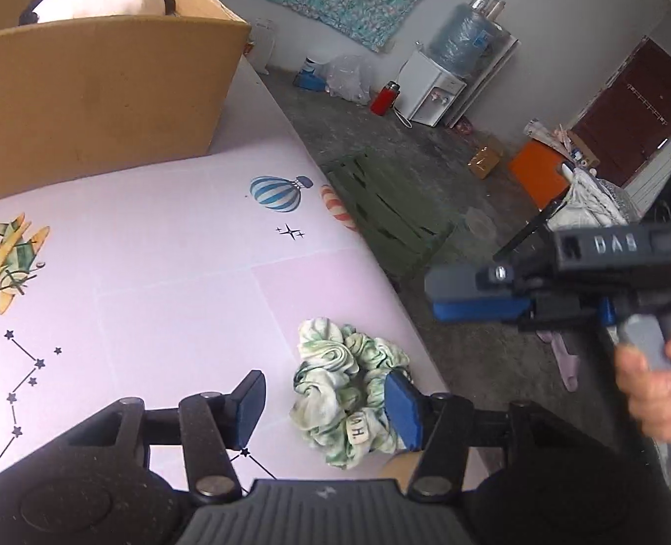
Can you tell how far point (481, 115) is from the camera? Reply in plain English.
It's 209 cm away.
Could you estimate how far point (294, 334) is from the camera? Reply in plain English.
Depth: 21 cm.
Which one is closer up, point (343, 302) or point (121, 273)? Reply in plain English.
Point (121, 273) is in front.
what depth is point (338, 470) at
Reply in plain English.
17 cm or so.
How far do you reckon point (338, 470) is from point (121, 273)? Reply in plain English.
Straight line: 16 cm.
